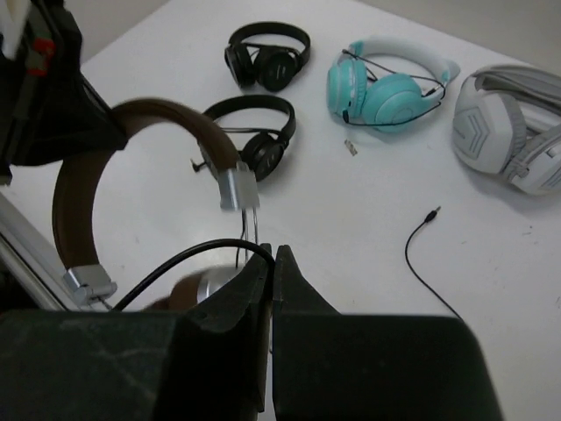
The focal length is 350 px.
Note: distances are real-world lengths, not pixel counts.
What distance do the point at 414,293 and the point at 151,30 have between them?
694 mm

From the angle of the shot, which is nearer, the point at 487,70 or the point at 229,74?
the point at 487,70

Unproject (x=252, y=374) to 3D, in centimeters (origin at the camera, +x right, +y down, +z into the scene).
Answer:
(-0.6, 2.9, 6.0)

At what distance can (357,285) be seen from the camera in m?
0.422

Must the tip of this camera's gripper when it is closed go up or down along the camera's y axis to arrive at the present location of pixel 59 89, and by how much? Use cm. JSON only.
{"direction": "up", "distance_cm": 7.8}

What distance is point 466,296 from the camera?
1.325ft

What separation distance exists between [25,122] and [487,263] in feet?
1.526

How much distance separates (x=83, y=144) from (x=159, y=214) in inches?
11.37

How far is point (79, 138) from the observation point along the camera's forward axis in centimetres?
20.8

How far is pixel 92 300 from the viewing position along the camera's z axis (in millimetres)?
255

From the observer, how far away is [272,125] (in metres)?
0.548

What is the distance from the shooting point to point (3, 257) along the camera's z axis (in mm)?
485

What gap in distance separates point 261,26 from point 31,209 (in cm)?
49.8

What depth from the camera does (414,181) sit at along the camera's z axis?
481mm

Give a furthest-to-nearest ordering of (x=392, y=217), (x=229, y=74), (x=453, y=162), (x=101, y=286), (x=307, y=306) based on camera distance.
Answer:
(x=229, y=74) → (x=453, y=162) → (x=392, y=217) → (x=101, y=286) → (x=307, y=306)

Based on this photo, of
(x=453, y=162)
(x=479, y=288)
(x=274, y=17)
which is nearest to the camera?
(x=479, y=288)

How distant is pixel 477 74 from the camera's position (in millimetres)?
481

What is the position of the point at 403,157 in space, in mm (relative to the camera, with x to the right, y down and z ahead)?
(168, -74, 501)

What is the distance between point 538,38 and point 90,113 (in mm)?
643

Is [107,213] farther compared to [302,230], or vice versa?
[107,213]

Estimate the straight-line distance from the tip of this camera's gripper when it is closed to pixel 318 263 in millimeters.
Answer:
298

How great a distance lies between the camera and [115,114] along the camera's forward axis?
8.93 inches

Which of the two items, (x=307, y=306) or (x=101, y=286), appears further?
(x=101, y=286)

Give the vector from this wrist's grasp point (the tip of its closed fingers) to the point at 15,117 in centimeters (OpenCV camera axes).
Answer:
(-12.4, -6.2, 1.3)

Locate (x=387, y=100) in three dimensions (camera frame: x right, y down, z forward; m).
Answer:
(0.134, -0.146, 0.466)

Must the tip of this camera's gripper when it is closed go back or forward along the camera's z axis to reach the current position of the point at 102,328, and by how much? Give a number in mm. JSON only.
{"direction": "back", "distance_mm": 116}

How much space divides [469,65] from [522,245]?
1.056ft
